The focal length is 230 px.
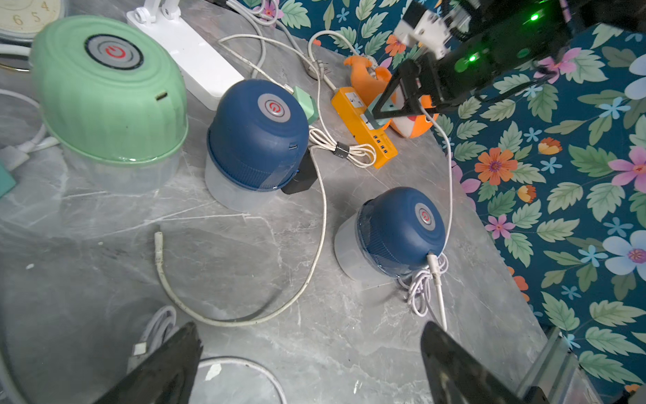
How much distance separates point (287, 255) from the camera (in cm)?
27.0

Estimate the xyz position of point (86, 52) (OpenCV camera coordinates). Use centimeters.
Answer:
(-14.2, -8.4, 13.4)

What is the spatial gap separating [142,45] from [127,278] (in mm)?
167

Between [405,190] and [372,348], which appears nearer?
[405,190]

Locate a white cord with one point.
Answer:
(434, 266)

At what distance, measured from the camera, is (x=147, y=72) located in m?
0.149

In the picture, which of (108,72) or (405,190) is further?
(405,190)

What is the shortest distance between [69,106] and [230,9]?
40.5cm

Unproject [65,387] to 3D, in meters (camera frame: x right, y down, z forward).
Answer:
(-0.169, 0.114, 0.146)

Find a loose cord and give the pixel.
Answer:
[241, 324]

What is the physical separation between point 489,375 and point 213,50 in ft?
1.325

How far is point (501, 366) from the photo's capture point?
1.266ft

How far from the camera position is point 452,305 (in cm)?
38.7

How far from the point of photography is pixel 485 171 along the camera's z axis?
2.088 feet

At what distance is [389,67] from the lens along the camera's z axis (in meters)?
0.704

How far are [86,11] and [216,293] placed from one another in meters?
0.351

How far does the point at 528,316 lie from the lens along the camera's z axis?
50.1 cm

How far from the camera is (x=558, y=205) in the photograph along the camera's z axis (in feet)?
1.754

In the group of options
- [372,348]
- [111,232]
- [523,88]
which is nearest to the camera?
[111,232]
